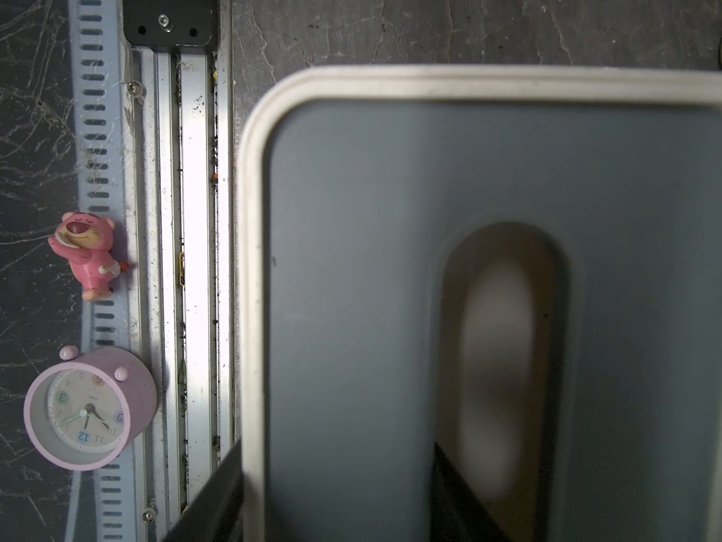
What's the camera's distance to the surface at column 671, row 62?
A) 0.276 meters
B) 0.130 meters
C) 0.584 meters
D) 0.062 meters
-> A
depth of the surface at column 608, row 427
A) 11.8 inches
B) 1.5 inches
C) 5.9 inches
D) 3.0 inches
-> D
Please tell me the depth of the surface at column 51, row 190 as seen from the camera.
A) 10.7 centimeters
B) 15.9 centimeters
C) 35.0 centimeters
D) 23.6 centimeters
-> D
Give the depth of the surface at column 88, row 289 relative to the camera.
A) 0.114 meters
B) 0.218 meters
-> B
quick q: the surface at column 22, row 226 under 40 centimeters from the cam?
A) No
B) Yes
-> B
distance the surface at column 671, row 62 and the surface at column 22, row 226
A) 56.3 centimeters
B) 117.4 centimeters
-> A
